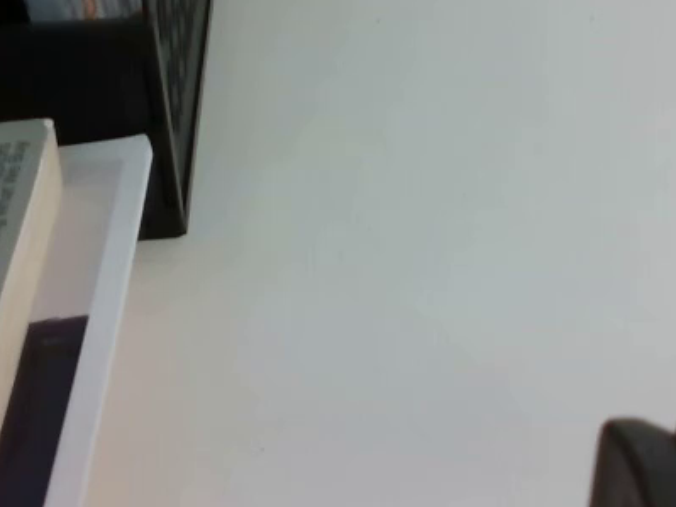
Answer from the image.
What margin of depth does the spot at pixel column 588, row 2 have over the spot at pixel column 617, row 144 in centimetres? Format: JSON
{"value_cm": 8.1}
Report the depth value at the spot at pixel column 475, row 372. Give it in centimetres. Format: JSON
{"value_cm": 33.5}
In the actual world, the spot at pixel column 571, row 477 is how far from the spot at pixel column 588, row 2 in centimetres? Format: JSON
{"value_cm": 27.3}
I'd like to know the distance between the spot at pixel column 617, row 144 and the spot at pixel column 127, row 46. Give it in centimetres. Format: JSON
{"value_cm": 20.5}
